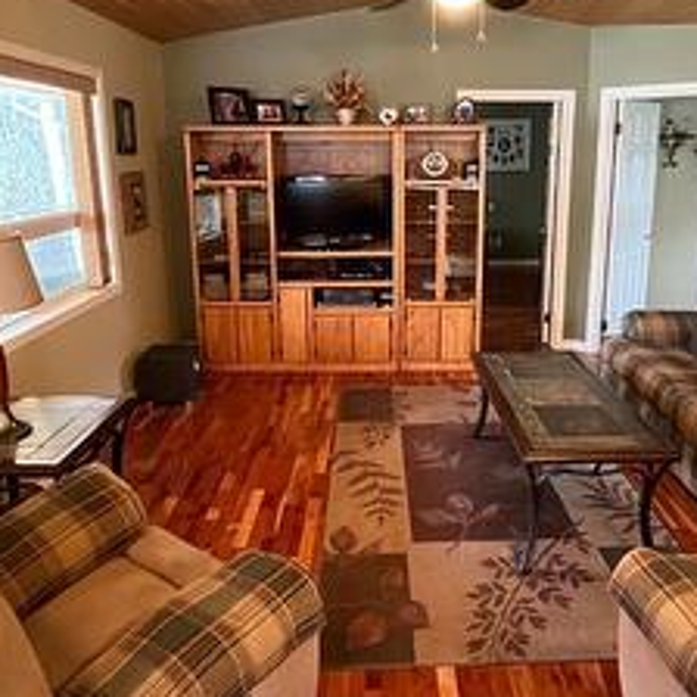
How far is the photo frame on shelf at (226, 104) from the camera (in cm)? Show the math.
Opposite edges: (207, 104), (251, 104)
Physical size ~ 30.1 cm
Size in pixels = 251 - 207 = 44 px
Focal length ~ 670 px
Distance from the camera = focal length * physical size / size in pixels = 670 * 30.1 / 44 = 458.3 cm
